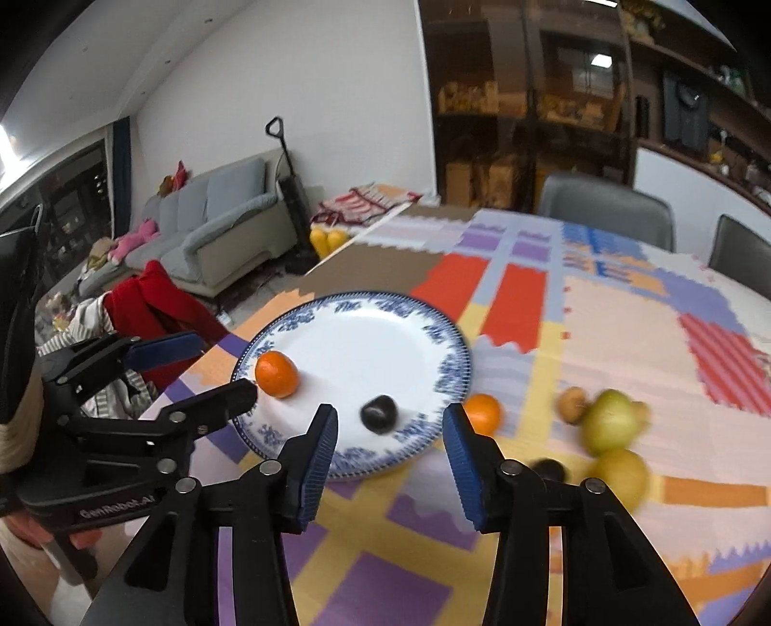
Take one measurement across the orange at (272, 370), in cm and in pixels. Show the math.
Physical size: about 4.0 cm
Opposite edges: (262, 354), (289, 395)
Size in pixels = sqrt((289 - 262)^2 + (395 - 354)^2) = 49 px
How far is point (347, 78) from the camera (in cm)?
123.6
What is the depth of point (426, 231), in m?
0.507
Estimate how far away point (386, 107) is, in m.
1.288
